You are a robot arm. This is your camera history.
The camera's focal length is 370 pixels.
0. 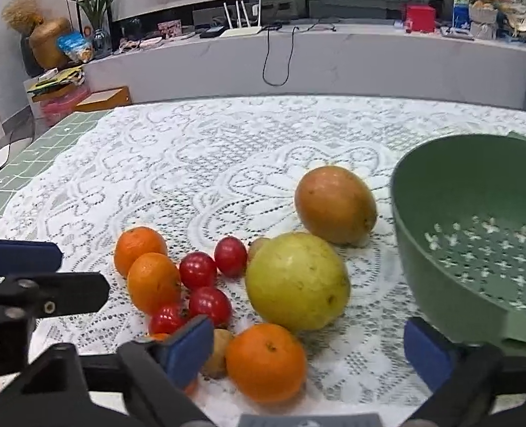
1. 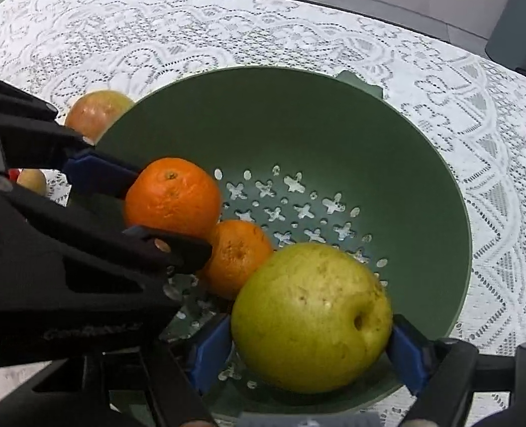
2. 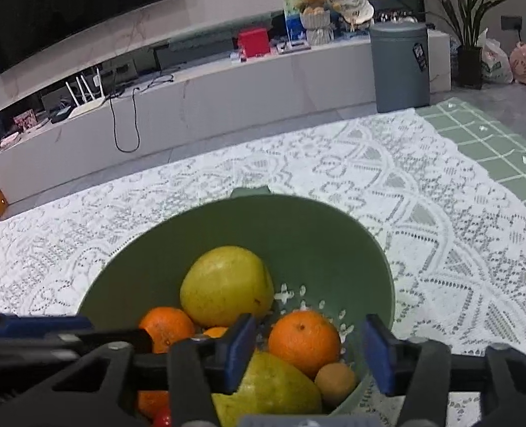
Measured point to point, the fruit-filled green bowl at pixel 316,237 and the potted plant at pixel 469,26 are 189 centimetres apart.
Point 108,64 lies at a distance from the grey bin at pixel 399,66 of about 142 centimetres.
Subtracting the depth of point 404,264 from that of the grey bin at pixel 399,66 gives 109 centimetres.
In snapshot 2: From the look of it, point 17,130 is 183 centimetres from the camera.
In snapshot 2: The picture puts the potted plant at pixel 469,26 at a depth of 154 centimetres.
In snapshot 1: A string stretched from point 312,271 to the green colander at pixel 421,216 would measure 11 centimetres.
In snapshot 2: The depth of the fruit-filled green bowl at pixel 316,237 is 26 centimetres.
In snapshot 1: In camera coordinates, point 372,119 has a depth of 22 centimetres.
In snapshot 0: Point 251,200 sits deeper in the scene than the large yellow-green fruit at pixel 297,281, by 16 centimetres.
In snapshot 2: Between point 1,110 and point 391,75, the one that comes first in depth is point 391,75.
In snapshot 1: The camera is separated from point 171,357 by 9 centimetres.
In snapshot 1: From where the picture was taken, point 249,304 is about 12 centimetres away.
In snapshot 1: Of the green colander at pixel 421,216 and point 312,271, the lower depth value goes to point 312,271.
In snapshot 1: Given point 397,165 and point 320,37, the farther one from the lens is point 320,37.
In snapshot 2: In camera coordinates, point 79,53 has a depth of 168 centimetres.
